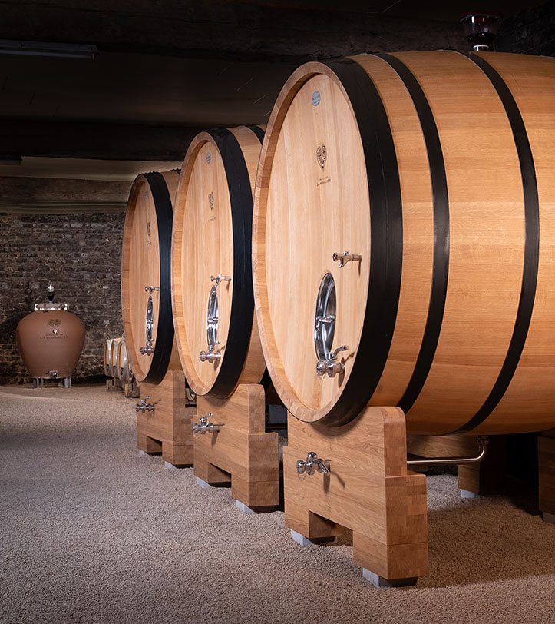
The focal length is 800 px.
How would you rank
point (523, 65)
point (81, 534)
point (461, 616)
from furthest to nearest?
point (81, 534) > point (523, 65) > point (461, 616)

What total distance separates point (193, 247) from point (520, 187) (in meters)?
2.11

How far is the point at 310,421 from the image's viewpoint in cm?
243

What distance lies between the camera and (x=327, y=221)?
2.45m

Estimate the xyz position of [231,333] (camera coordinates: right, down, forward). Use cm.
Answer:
(-19, 9, 328)

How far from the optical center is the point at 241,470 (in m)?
3.28

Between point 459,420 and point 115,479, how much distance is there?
82.6 inches

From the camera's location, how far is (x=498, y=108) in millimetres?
2215

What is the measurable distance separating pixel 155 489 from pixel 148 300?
1349 mm

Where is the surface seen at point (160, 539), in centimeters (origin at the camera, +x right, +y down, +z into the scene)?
(-41, 79, 277)

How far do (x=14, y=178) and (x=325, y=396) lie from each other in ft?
30.4

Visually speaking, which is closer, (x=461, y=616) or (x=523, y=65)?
(x=461, y=616)

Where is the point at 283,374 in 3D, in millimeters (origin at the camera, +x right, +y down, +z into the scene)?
(21, 215, 2756)

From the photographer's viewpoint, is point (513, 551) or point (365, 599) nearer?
point (365, 599)

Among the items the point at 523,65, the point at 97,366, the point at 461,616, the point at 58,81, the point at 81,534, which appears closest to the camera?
the point at 461,616

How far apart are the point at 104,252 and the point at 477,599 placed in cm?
981

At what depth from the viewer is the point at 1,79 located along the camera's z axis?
265 inches

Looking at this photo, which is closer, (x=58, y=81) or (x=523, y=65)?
(x=523, y=65)

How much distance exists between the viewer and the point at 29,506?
331cm

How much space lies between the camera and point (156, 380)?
14.8 ft

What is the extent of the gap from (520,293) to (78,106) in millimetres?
6388

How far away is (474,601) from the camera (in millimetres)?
2072

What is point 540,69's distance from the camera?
7.78ft
